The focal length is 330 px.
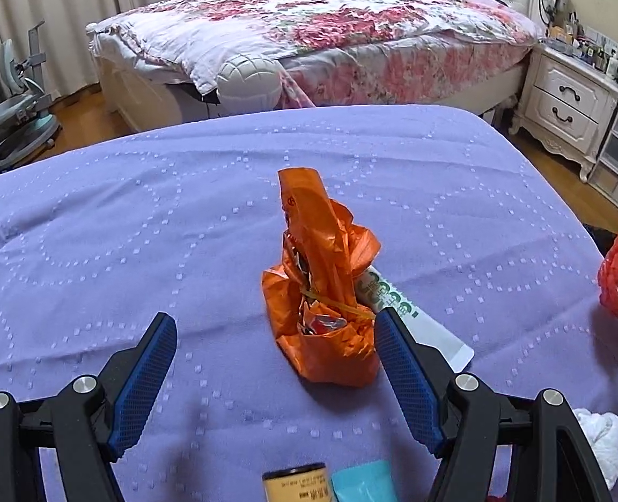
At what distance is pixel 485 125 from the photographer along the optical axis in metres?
0.288

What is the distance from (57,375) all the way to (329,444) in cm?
13.8

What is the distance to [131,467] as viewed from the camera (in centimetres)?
10.3

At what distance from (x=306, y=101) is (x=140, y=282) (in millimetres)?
404

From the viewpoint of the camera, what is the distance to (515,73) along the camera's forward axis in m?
1.164

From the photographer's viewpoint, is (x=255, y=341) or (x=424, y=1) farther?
(x=424, y=1)

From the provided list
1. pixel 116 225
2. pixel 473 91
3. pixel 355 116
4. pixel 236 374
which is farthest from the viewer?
pixel 473 91

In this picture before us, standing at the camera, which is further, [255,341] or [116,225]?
[116,225]

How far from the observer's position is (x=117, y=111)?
173.5 centimetres

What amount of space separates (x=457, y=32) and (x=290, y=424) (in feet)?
3.346

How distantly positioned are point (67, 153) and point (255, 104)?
248mm

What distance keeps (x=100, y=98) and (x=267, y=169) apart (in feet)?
8.363

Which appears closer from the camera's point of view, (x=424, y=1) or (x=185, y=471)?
(x=185, y=471)

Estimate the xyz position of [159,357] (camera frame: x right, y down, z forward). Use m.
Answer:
(-0.048, 0.036, 0.096)

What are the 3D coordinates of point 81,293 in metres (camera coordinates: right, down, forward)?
(-0.132, 0.027, 0.159)

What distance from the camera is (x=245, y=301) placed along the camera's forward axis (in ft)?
0.528

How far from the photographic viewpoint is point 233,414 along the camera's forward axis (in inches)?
4.91

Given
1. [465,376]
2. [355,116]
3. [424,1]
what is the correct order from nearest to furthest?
[465,376] < [355,116] < [424,1]

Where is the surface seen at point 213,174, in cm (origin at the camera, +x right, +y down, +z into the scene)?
(-6.8, -5.5, 22.5)

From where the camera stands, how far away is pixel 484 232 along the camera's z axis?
19.0cm

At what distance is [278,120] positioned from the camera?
0.900ft

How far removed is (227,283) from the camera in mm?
168

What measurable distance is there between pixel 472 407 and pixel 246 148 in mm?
234
